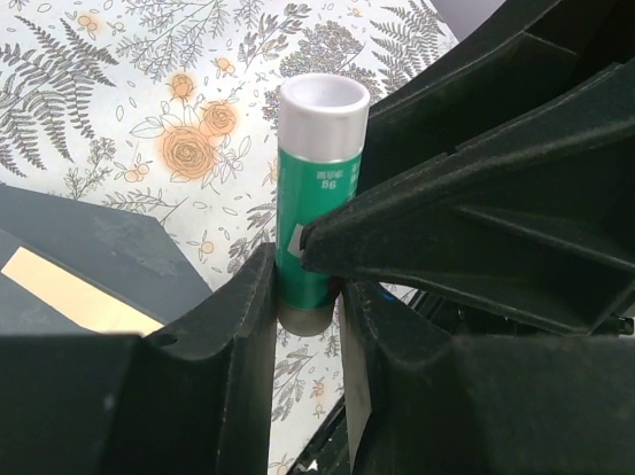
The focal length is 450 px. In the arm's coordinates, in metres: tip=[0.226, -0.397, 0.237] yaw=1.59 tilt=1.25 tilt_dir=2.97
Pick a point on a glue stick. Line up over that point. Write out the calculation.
Glue stick: at (320, 188)
Where the gripper would land: (309, 258)
Gap right in the picture ≈ -0.025 m, ignoring height (the point only appears right of the landing spot because of the viewpoint)
Gap up in the picture ≈ 0.004 m
Picture right, in the arm's axes = (cos(yaw), sin(yaw)) = (cos(1.59), sin(1.59)) = (-0.019, 1.000)
Picture up, in the arm's axes = (-sin(yaw), cos(yaw)) = (-1.000, -0.019)
Move = gap right · picture right + gap up · picture up = -0.025 · (-0.019, 1.000) + 0.004 · (-1.000, -0.019) = (-0.004, -0.025) m
Goal = tip + move = (0.226, -0.397) + (-0.004, -0.025) = (0.222, -0.422) m
Length of the move = √((-0.004)² + (-0.025)²) = 0.025 m
Already lined up (within 0.02 m)? 0.025 ≥ 0.02, so no
